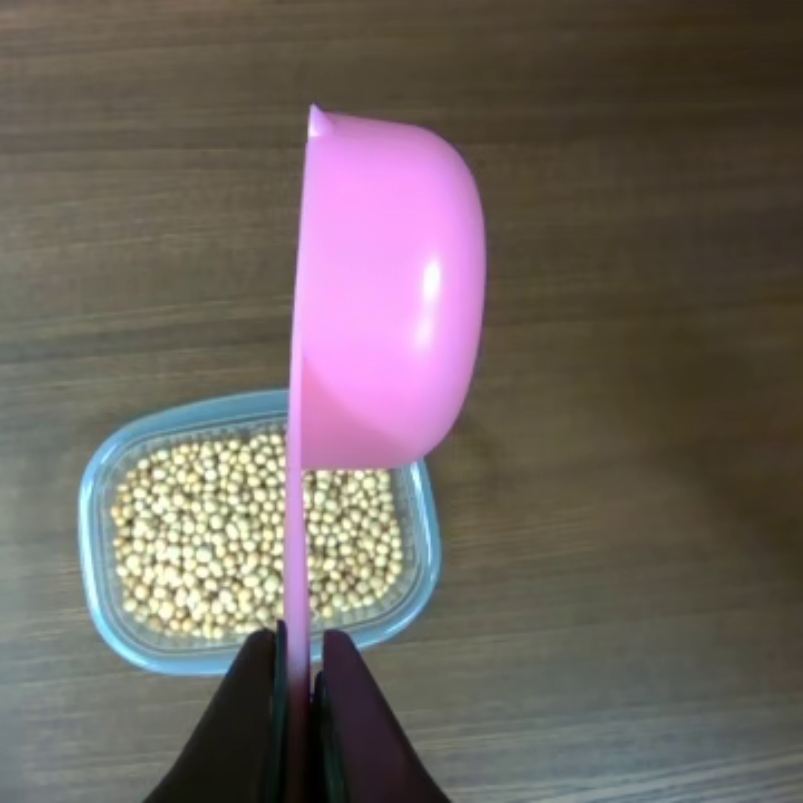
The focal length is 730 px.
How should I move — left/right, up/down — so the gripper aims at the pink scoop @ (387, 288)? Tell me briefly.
Roughly 1 cm right and 4 cm up.
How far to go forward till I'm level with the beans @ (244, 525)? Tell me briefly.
Roughly 22 cm ahead of the tips.
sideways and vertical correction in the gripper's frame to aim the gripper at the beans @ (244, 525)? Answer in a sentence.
It's 3 cm left and 13 cm down in the gripper's frame.
